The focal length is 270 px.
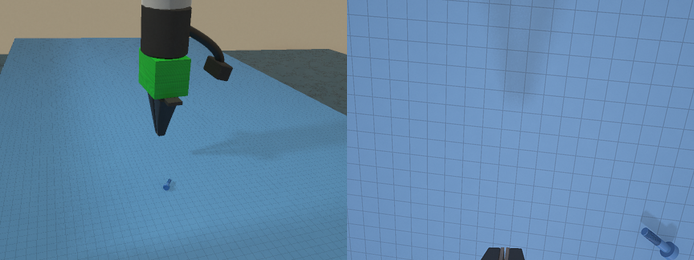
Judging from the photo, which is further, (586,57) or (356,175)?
(356,175)

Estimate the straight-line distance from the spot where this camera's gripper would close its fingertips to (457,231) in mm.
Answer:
62

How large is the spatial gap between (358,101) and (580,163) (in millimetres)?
129

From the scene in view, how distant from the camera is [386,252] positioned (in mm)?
173

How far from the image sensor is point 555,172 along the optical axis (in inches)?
5.86

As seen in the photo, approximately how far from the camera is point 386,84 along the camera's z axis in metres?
0.145

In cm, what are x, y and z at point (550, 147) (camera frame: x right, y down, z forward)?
(1.6, 1.0, 14.5)

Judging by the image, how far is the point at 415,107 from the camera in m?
0.147

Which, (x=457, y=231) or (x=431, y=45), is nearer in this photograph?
(x=431, y=45)

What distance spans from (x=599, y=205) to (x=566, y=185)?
0.022 meters

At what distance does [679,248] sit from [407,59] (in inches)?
7.29

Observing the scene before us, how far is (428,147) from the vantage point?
0.498 feet

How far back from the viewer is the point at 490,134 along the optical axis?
0.147 metres

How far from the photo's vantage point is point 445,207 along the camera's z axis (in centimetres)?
16.1

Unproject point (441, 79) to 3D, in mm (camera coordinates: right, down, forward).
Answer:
(-42, -27, 141)

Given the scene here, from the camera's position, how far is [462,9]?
0.132 meters

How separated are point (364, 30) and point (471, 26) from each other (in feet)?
0.186

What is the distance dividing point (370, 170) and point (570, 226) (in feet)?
0.406

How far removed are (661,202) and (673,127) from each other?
0.141 feet

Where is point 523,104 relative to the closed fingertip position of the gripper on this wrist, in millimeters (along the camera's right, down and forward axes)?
(8, -67, 29)

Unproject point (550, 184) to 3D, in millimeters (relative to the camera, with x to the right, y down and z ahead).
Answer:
(17, 31, 151)

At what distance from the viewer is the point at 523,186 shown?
0.501ft

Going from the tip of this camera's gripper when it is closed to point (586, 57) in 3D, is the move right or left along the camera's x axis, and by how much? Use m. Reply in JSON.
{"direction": "right", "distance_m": 0.039}
